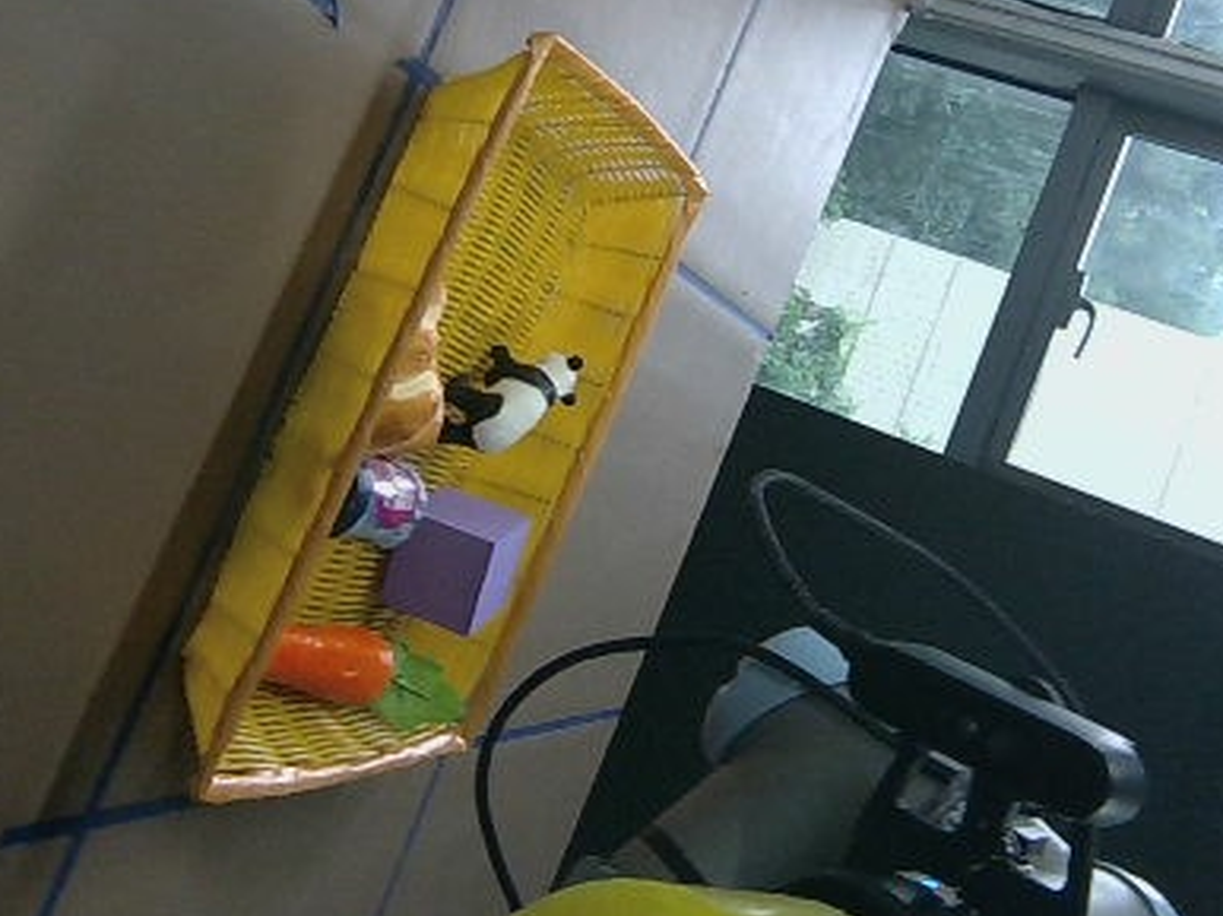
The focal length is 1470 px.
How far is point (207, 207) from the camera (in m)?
0.641
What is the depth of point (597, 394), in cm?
96.1
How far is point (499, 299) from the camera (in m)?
0.903
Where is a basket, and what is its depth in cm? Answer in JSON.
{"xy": [543, 204], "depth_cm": 91.3}
